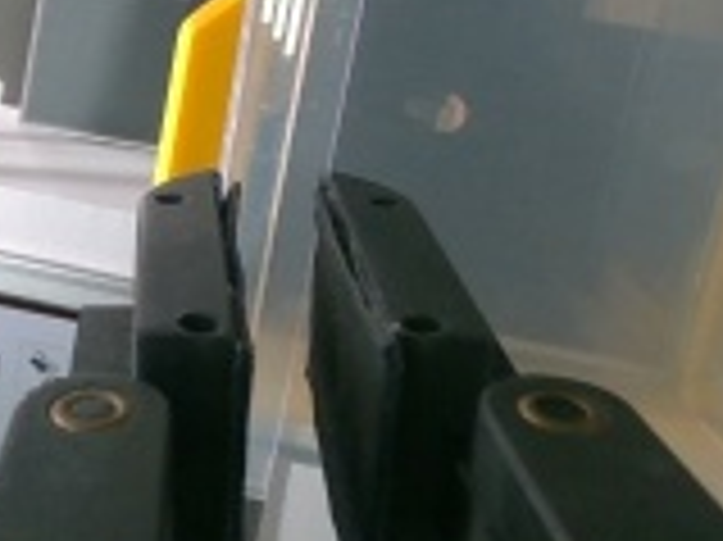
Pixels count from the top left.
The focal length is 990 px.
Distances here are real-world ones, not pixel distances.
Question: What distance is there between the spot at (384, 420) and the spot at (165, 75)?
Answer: The Euclidean distance from the spot at (384, 420) to the spot at (165, 75) measures 205.4 cm.

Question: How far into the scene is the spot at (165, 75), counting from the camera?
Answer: From the viewpoint of this photo, the spot at (165, 75) is 204.7 cm away.

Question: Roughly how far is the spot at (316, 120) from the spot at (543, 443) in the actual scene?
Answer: The distance of the spot at (316, 120) from the spot at (543, 443) is about 4.8 cm.

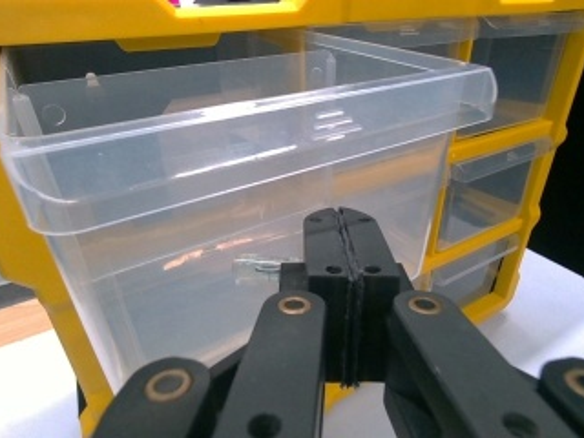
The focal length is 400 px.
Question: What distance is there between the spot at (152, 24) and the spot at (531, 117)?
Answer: The Euclidean distance from the spot at (152, 24) to the spot at (531, 117) measures 30.8 cm.

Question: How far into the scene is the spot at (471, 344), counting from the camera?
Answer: From the viewpoint of this photo, the spot at (471, 344) is 6.3 cm away.

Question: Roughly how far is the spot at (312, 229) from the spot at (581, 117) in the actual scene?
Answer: The distance of the spot at (312, 229) from the spot at (581, 117) is about 119.4 cm.

